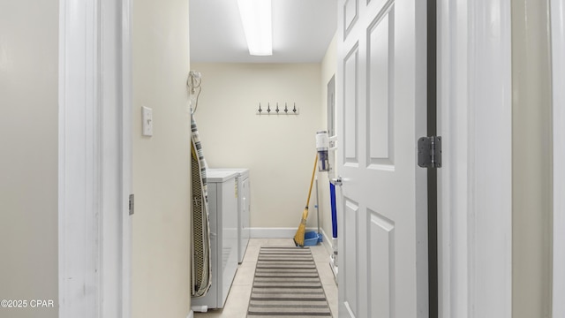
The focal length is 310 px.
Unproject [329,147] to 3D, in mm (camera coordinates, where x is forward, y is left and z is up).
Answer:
(3174, -477, 111)

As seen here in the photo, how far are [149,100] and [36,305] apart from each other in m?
0.75

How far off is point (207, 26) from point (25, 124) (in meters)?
2.40

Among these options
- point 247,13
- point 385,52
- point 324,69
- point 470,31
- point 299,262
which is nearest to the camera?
point 470,31

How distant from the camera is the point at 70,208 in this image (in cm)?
74

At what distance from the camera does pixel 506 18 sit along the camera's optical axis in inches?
25.2

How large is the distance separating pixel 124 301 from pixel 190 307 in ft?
3.90

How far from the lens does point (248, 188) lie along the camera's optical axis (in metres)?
3.80

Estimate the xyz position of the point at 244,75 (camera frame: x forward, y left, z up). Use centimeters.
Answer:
(398, 49, 106)

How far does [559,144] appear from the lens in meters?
0.60

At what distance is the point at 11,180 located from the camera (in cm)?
77

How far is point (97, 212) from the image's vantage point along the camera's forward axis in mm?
749

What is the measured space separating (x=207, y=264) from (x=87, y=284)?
1.26m

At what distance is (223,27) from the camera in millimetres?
2896

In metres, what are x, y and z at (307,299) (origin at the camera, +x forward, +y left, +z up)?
(2.26, -0.18, -1.01)

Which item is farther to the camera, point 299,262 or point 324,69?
point 324,69

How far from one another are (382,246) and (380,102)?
51 cm

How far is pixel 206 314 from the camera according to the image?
6.76 ft

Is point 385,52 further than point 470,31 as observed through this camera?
Yes

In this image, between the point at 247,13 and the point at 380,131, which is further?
the point at 247,13

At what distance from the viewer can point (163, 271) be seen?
139cm

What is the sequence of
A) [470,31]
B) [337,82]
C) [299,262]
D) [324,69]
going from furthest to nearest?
1. [324,69]
2. [299,262]
3. [337,82]
4. [470,31]

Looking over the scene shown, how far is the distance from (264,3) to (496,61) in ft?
6.58
